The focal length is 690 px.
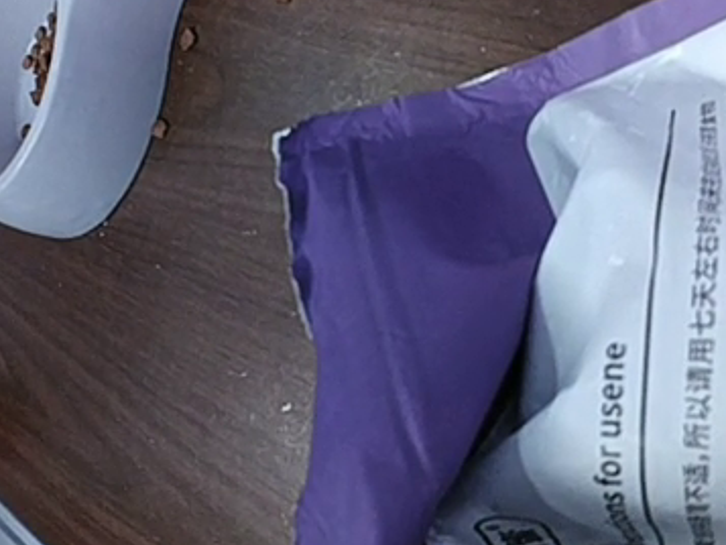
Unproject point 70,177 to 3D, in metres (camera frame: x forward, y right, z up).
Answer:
(0.286, -0.130, 0.040)

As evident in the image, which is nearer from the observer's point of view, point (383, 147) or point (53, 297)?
point (383, 147)

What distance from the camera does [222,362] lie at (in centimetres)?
27.7

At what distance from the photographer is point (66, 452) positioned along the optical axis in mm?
338

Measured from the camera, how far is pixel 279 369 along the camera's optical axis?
0.861ft

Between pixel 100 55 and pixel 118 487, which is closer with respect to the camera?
pixel 100 55

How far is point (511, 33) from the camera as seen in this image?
21.4 centimetres

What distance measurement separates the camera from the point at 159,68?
0.958ft

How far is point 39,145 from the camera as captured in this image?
0.882 feet

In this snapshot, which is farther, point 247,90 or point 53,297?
point 53,297

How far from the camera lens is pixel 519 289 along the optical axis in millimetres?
90

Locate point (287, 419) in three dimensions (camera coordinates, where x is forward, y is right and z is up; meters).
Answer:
(0.260, -0.029, -0.057)

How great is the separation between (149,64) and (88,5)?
0.130ft

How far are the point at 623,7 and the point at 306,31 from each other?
0.122m

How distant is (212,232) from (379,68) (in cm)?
9.7

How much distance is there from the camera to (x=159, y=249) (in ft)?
0.974

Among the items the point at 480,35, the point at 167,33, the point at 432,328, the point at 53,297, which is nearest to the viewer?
the point at 432,328

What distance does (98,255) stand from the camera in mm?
320

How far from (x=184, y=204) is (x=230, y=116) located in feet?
0.142

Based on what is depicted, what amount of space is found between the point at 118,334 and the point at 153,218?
0.059 meters

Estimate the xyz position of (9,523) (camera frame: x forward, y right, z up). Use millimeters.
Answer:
(374, -220, -159)

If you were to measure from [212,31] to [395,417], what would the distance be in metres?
0.248

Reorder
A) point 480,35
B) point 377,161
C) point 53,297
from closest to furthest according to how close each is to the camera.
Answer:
point 377,161
point 480,35
point 53,297
